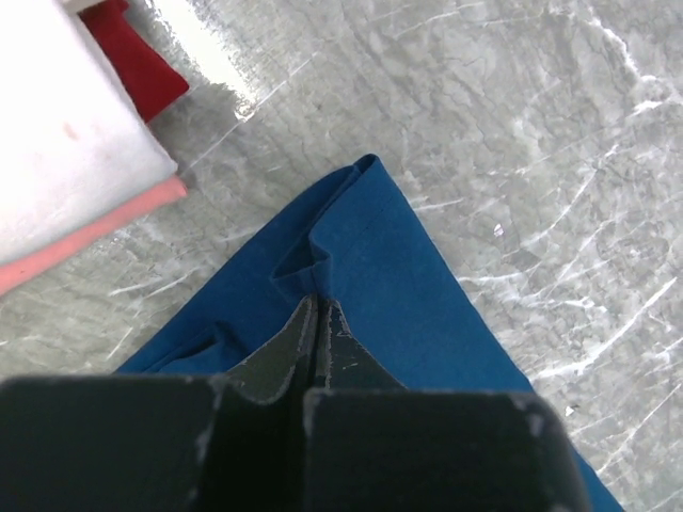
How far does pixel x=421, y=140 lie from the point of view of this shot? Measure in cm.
21.5
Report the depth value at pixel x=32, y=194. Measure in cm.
10.0
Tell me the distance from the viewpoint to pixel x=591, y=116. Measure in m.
0.242
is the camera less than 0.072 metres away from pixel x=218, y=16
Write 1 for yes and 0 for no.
0
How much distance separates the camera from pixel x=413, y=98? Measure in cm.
20.7
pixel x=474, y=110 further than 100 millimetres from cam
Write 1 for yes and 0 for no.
1
